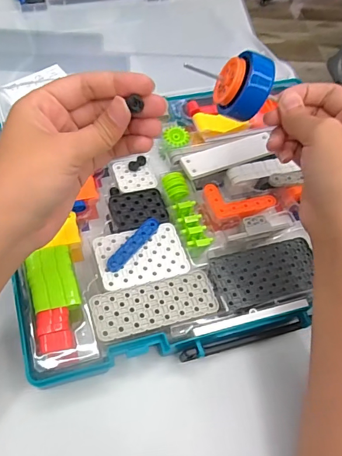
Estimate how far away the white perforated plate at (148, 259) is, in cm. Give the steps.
Edges: (97, 268), (183, 247)
True size ≈ 7.6 cm
Size in pixels = √((183 - 97)² + (268 - 247)²) = 89 px
Focal length ≈ 390 px
Depth = focal length · true size / size in pixels = 390 · 7.6 / 89 = 33.3 cm
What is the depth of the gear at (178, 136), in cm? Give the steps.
Edges: (162, 136), (190, 136)
True size ≈ 2.9 cm
Size in pixels = 190 - 162 = 28 px
Depth = focal length · true size / size in pixels = 390 · 2.9 / 28 = 40.4 cm
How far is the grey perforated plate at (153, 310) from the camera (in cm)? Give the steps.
Edges: (92, 321), (213, 291)
True size ≈ 10.1 cm
Size in pixels = √((213 - 92)² + (321 - 291)²) = 125 px
Depth = focal length · true size / size in pixels = 390 · 10.1 / 125 = 31.5 cm
